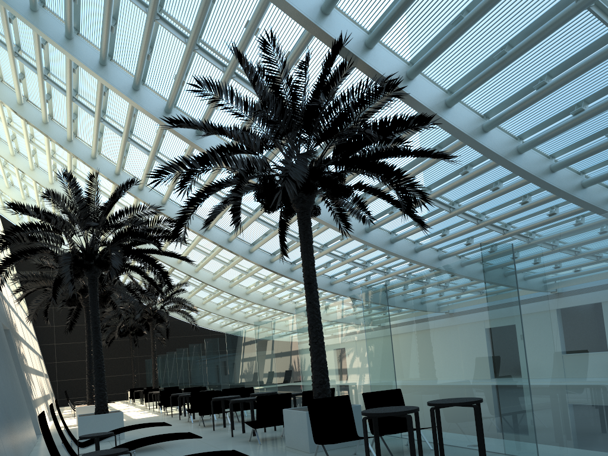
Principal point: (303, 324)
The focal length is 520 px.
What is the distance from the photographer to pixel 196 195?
923 cm

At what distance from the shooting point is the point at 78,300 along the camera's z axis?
19.2m

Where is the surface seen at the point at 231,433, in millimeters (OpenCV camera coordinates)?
(-1635, 2445, 11634)

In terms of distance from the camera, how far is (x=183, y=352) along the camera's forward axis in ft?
79.9

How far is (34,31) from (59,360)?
84.2 ft

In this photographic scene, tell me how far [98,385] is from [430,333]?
8.53m

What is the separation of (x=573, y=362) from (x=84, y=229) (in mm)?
10962

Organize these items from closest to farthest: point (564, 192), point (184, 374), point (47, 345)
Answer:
point (564, 192)
point (184, 374)
point (47, 345)

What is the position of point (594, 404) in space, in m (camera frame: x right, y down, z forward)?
(3.09, 0.85, 5.51)

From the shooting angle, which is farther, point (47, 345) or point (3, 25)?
point (47, 345)

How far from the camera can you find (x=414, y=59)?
9714mm

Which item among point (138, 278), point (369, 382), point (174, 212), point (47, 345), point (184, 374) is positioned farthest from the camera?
point (47, 345)

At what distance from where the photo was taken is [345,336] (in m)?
10.4

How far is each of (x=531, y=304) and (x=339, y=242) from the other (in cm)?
1186

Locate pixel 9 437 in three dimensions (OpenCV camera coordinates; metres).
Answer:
(-5.06, 1.95, 8.89)

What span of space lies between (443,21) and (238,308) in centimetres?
2108

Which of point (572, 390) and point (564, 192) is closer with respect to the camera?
point (572, 390)

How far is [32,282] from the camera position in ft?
60.2

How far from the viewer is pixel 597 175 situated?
11034mm

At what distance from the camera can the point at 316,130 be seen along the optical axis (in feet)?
27.8

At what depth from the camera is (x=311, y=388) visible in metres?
11.3

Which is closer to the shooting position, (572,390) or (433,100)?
(572,390)

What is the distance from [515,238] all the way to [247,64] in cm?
976
